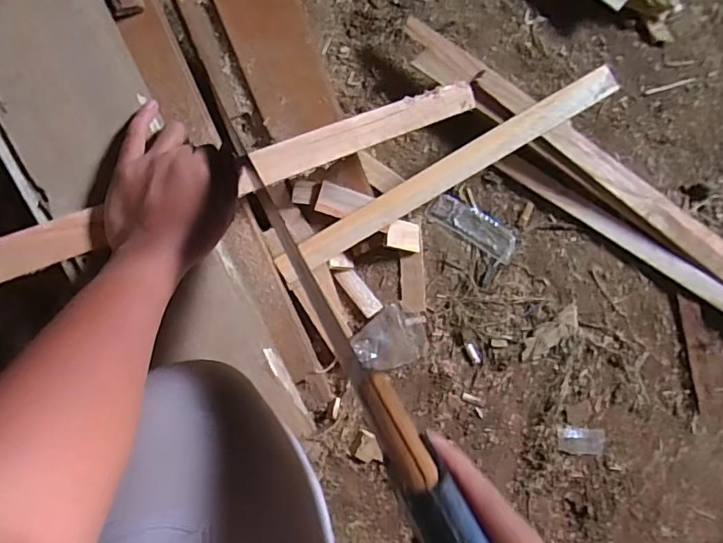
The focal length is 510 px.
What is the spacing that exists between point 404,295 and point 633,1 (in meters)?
0.53

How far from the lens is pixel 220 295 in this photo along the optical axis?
1.641 feet

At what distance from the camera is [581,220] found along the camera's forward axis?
70.9cm

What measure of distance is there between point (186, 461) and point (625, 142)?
69.0 centimetres

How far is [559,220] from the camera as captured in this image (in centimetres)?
70.4

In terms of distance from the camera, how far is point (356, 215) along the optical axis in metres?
0.62

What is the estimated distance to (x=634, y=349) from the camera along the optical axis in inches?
27.46

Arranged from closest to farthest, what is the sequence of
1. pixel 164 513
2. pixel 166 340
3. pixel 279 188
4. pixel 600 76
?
pixel 164 513, pixel 166 340, pixel 279 188, pixel 600 76

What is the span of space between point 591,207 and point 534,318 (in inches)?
6.79

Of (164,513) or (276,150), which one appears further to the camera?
(276,150)

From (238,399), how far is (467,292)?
0.39m

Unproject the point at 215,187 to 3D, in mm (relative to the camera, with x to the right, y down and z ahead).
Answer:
(-131, -76, 457)

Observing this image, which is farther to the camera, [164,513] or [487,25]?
[487,25]

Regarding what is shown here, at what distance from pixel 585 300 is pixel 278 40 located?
0.52 m

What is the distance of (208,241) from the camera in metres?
0.46

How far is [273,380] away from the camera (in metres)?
0.52

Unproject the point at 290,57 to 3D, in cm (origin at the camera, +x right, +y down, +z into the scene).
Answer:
(-8.2, -24.7, 58.8)

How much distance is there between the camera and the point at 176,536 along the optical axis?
0.32 metres

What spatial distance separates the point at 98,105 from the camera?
44.9cm

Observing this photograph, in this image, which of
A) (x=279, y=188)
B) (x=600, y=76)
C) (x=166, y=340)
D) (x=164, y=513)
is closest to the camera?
(x=164, y=513)

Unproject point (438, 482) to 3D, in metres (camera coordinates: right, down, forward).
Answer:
(0.039, 0.106, 0.256)

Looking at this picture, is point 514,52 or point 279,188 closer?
point 279,188

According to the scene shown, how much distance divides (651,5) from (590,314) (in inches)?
17.39
